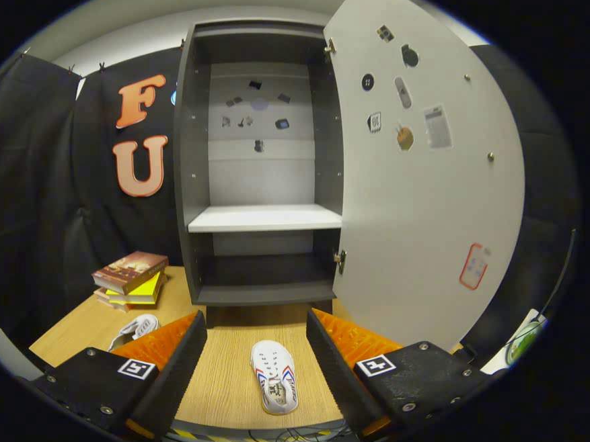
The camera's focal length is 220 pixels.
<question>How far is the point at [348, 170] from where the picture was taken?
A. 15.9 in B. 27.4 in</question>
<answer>A</answer>
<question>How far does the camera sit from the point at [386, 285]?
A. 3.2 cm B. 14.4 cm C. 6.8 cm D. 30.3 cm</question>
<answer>D</answer>
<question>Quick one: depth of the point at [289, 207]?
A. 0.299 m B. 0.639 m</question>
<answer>B</answer>
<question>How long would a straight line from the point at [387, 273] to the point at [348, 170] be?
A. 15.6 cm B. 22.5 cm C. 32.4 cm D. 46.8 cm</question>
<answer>B</answer>
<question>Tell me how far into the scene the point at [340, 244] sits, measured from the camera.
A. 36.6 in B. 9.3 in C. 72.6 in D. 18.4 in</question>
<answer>D</answer>
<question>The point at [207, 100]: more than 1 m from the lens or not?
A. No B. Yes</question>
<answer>A</answer>
